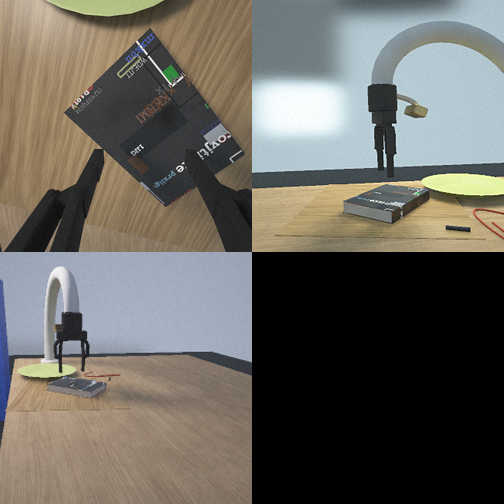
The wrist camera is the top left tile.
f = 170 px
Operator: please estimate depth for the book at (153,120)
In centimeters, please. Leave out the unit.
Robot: 19.4
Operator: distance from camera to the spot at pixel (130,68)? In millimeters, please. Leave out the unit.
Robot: 176
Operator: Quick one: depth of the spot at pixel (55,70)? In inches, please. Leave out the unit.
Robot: 8.1
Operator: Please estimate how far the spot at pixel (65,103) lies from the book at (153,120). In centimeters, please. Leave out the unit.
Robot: 11.3
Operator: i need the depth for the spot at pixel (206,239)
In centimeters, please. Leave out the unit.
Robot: 29.0
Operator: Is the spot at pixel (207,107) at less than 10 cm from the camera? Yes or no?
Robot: no
